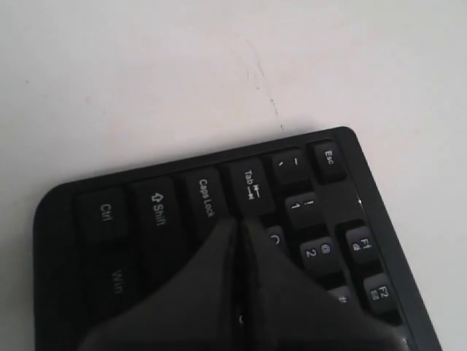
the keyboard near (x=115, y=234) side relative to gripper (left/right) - Left
